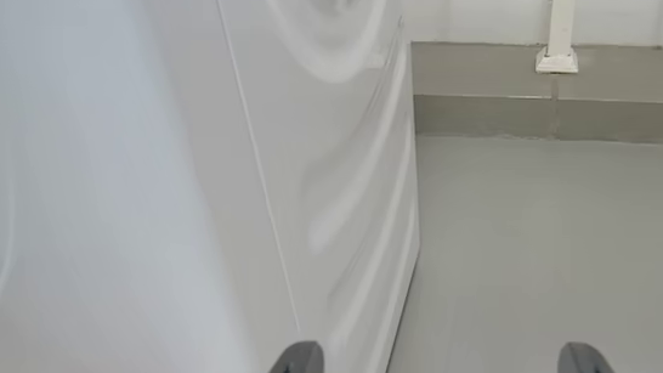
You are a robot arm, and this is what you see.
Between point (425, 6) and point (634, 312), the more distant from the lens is point (425, 6).
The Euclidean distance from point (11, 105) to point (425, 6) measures 90.5 centimeters.
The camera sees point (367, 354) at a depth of 49.3 centimeters.
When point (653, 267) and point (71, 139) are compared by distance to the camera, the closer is point (71, 139).
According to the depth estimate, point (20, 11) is 21.0 centimeters from the camera.
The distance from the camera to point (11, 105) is 23.3 centimeters.
